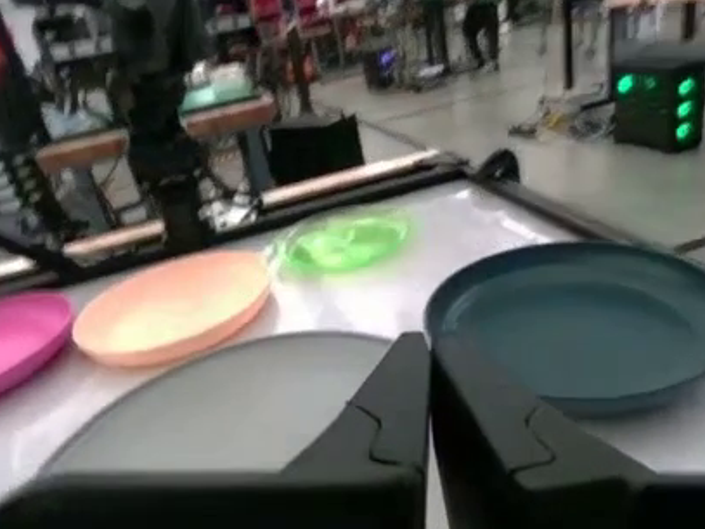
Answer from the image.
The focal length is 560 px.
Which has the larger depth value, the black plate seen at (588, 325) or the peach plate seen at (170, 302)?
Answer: the peach plate
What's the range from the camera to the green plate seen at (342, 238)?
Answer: approx. 631 millimeters
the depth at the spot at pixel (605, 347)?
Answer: approx. 368 millimeters
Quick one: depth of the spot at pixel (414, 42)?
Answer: approx. 5059 millimeters
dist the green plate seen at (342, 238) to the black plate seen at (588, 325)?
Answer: approx. 305 millimeters
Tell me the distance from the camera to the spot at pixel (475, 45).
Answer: approx. 4962 millimeters
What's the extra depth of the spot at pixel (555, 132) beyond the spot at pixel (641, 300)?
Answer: approx. 3699 millimeters
